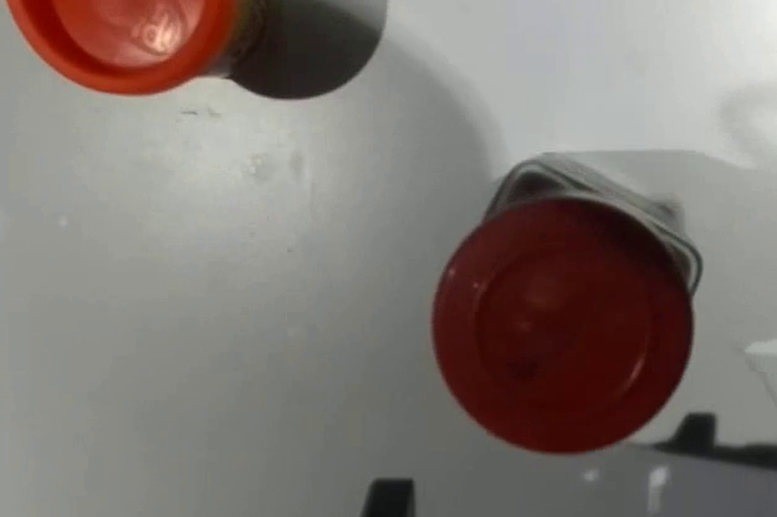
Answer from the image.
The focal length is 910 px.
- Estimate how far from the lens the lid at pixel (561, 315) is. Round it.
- 15cm.
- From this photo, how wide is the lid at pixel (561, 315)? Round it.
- Something like 4cm.
